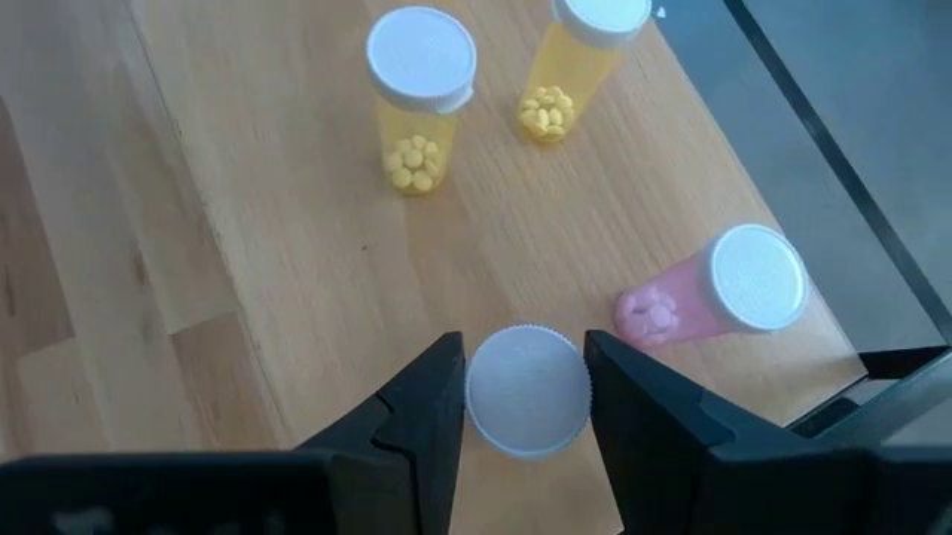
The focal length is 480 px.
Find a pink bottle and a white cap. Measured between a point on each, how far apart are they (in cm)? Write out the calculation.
Pink bottle: pixel (735, 290), depth ≈ 11.1 cm
White cap: pixel (421, 46), depth ≈ 11.5 cm
Offset across the image ≈ 9.3 cm
Depth offset = 11.5 - 11.1 = 0.4 cm
Total distance = sqrt(offset across the image^2 + depth offset^2) = sqrt(9.3^2 + 0.4^2) = 9.3 cm
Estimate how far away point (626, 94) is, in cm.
19.7
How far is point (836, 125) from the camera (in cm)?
157.3
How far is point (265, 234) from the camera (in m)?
0.16
